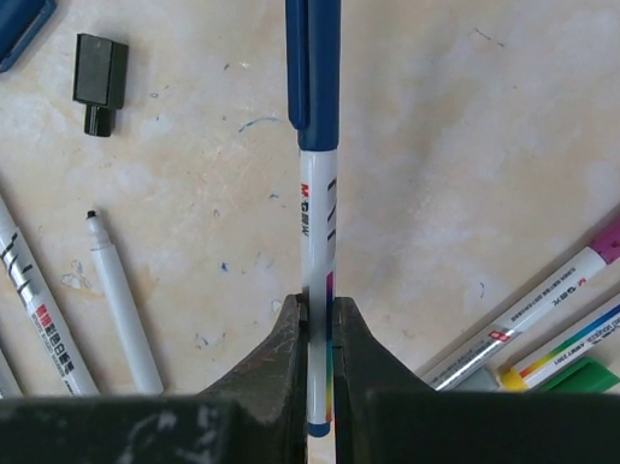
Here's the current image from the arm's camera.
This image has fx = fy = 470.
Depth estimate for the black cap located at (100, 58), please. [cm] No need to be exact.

The camera is 16 cm from the black cap located at (100, 58).

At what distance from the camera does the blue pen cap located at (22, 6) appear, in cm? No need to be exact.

About 16 cm.

